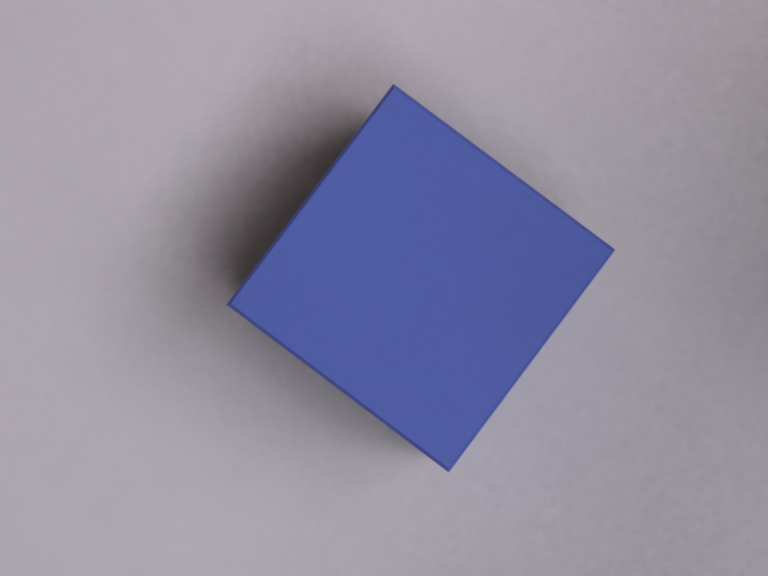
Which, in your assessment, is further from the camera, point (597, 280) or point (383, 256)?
point (597, 280)

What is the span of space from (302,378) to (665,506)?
9.2 centimetres

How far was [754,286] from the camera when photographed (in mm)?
387

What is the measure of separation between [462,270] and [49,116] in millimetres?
119

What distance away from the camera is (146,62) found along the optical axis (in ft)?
1.278

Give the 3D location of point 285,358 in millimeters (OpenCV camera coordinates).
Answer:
(-24, 17, 386)

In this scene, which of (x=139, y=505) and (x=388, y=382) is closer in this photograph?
(x=388, y=382)

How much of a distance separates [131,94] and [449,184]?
0.098 meters

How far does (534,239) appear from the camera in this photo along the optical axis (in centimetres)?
33.0

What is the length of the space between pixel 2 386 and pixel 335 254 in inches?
4.06

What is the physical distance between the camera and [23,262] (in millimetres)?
388

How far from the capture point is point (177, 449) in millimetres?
386

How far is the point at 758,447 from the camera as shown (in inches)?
15.17

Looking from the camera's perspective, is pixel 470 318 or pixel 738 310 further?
pixel 738 310

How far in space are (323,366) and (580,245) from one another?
0.191ft

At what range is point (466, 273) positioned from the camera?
330mm

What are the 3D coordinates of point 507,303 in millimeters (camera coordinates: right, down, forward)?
(25, 3, 330)

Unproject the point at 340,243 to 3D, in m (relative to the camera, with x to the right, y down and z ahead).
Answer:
(-0.009, -0.009, 0.330)

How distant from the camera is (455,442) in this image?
32.9 cm

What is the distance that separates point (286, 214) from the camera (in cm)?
38.8

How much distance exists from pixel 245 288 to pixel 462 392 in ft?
0.162
